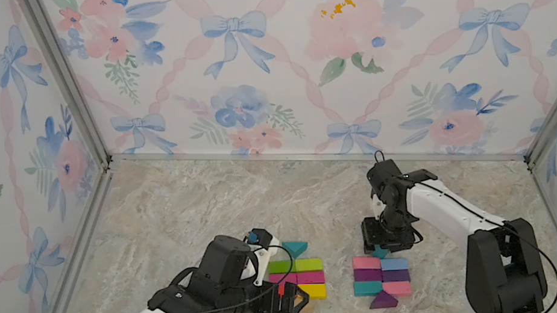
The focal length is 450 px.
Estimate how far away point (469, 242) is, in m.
0.621
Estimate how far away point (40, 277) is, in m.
0.972
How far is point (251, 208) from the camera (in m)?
1.125
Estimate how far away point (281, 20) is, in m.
0.969
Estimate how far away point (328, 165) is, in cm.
122.2
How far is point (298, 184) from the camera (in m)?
1.182
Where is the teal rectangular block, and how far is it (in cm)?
(361, 288), 98.6 cm
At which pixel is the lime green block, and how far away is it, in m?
(304, 265), 1.015 m
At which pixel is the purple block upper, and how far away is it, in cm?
(361, 274), 99.8 cm
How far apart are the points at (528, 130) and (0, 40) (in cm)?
124.8
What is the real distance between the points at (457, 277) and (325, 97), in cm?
53.2
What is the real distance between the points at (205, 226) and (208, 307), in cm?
50.6
